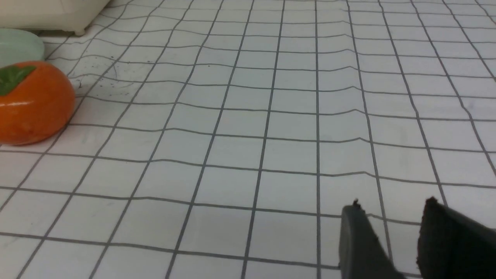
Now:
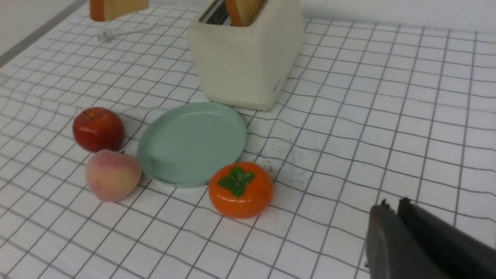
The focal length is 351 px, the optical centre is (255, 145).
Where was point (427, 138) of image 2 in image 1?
[277, 36]
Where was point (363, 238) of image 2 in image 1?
[210, 134]
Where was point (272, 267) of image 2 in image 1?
[72, 194]
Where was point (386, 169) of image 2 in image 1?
[235, 66]
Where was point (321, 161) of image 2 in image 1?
[155, 71]
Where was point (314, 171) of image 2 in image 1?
[144, 81]
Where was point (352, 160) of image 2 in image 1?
[193, 65]
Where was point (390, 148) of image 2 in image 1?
[238, 50]
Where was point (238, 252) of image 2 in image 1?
[16, 188]
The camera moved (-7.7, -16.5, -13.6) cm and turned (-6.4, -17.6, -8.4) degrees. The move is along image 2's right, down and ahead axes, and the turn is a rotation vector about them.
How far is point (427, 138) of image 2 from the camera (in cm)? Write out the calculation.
Match in image 1: (277, 36)
Lens distortion: small
Without the rotation = (277, 36) rotated by (6.4, 17.6, 8.4) degrees = (416, -6)
Disparity in y = -6 − 138 = -144 px
Pixels from centre = -6 − 145 = -151 px
Depth = (focal length × move down − pixels from centre × move ahead) / disparity = (351 × (-16.5) − (-151) × (-13.6)) / (-144) = (-5791.5 − 2053.6) / (-144) = -7845.1 / (-144) = 54.5 cm
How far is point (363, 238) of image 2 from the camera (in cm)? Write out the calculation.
Match in image 1: (210, 134)
Lens distortion: small
Without the rotation = (210, 134) rotated by (6.4, 17.6, 8.4) degrees = (324, 95)
Disparity in y = 95 − 238 = -143 px
Pixels from centre = 95 − 145 = -50 px
Depth = (focal length × move down − pixels from centre × move ahead) / disparity = (351 × (-16.5) − (-50) × (-13.6)) / (-143) = (-5791.5 − 680) / (-143) = -6471.5 / (-143) = 45.3 cm
